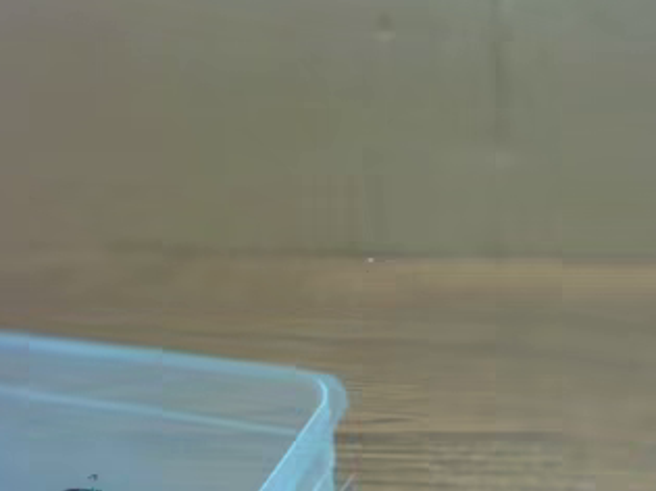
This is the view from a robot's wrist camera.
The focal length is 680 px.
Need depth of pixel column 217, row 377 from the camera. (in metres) Depth: 0.321 metres.
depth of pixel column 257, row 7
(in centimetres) Somewhere near 64.7 centimetres.
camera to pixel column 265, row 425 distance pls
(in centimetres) Roughly 32.1 centimetres from the viewpoint.
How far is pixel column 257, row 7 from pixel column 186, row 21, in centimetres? I get 7.6 centimetres.
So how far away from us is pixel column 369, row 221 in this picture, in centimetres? About 68.1 centimetres from the camera.
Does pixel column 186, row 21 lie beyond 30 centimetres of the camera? Yes.
